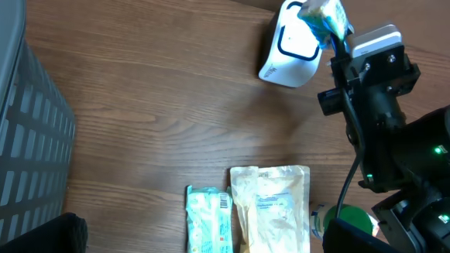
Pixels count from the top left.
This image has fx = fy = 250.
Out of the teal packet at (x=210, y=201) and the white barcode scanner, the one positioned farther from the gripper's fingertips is the white barcode scanner.
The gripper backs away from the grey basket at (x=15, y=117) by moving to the right.
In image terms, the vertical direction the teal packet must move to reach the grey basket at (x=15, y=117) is up.
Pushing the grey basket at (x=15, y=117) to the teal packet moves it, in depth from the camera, farther
